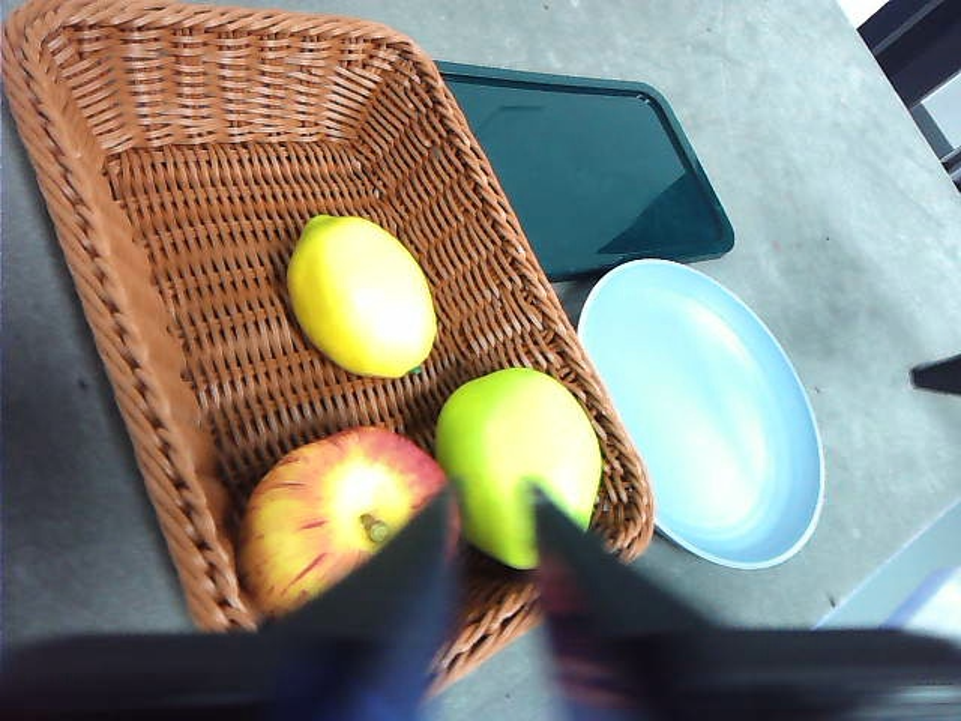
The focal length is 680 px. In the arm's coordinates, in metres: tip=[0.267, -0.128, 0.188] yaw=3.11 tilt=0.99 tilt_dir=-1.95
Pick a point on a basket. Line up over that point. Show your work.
Basket: pixel (182, 242)
Spot straight below the gripper: (283, 637)
Offset right in the picture ≈ -0.073 m
Offset up in the picture ≈ 0.158 m
Picture right, in the arm's axes = (cos(yaw), sin(yaw)) = (cos(3.11), sin(3.11)) = (-1.000, 0.032)
Picture up, in the arm's axes = (-sin(yaw), cos(yaw)) = (-0.032, -1.000)
Move = offset right × picture right + offset up × picture up = -0.073 × (-1.000, 0.032) + 0.158 × (-0.032, -1.000) = (0.068, -0.160) m
Target = tip + move = (0.267, -0.128) + (0.068, -0.160) = (0.335, -0.288) m
Length of the move = √(0.068² + (-0.160)²) = 0.174 m
Lined up before moving (within 0.02 m)? 0.174 ≥ 0.02, so no
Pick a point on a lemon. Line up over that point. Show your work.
Lemon: pixel (362, 295)
Spot straight below the gripper: (283, 637)
Offset right in the picture ≈ -0.001 m
Offset up in the picture ≈ 0.123 m
Picture right, in the arm's axes = (cos(yaw), sin(yaw)) = (cos(3.11), sin(3.11)) = (-1.000, 0.032)
Picture up, in the arm's axes = (-sin(yaw), cos(yaw)) = (-0.032, -1.000)
Move = offset right × picture right + offset up × picture up = -0.001 × (-1.000, 0.032) + 0.123 × (-0.032, -1.000) = (-0.003, -0.123) m
Target = tip + move = (0.267, -0.128) + (-0.003, -0.123) = (0.264, -0.251) m
Length of the move = √((-0.003)² + (-0.123)²) = 0.123 m
Lined up before moving (within 0.02 m)? 0.123 ≥ 0.02, so no
